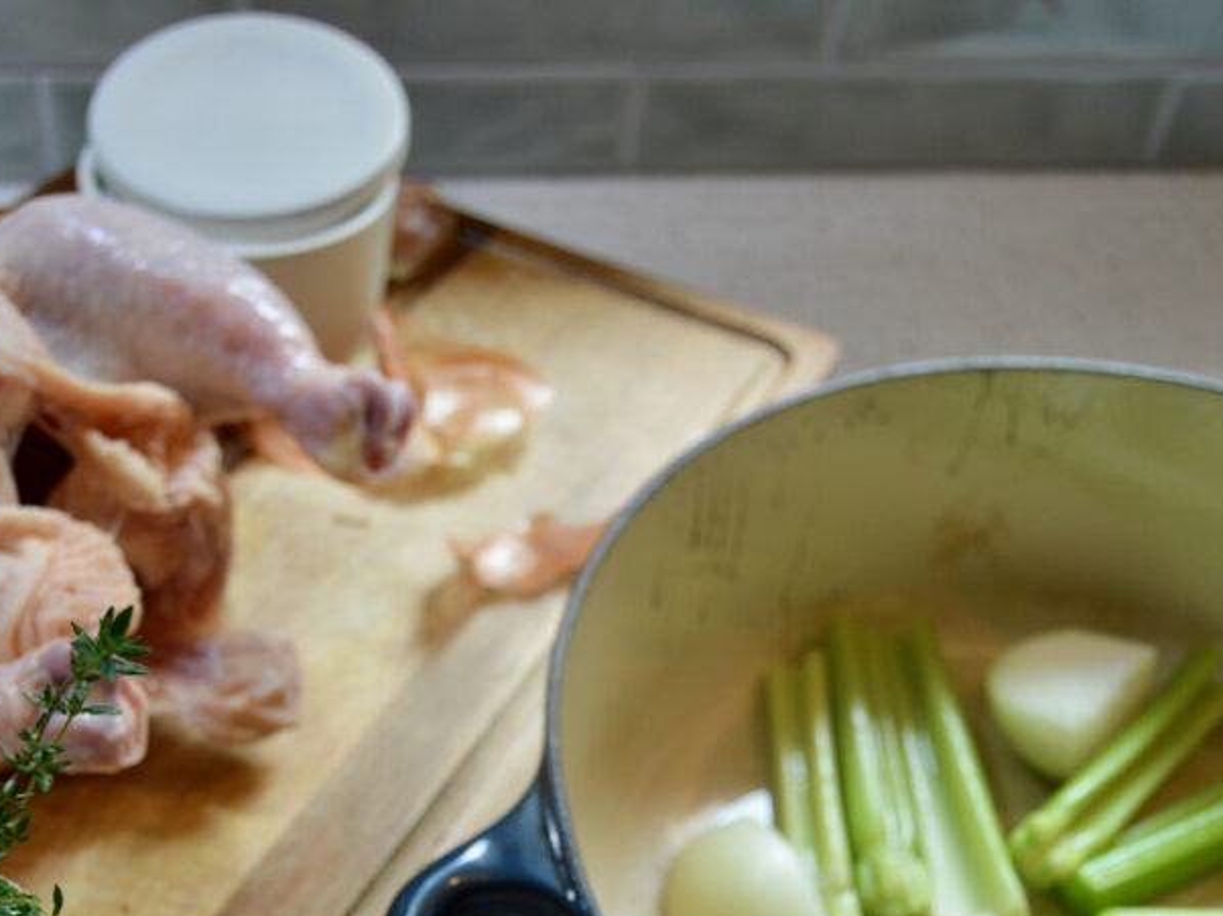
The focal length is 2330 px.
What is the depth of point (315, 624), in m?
0.625
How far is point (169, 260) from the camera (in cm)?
59.0
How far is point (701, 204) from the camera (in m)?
0.824
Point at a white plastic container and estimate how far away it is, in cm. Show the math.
Position in the image: (261, 155)
Endpoints: (129, 51), (387, 250)
Apparent span = √((387 − 129)² + (250 − 51)²) = 326 px
Physical span ≈ 9.3 cm
Distance from the camera = focal length × physical span ÷ apparent span = 2330 × 9.3 ÷ 326 = 66.5 cm
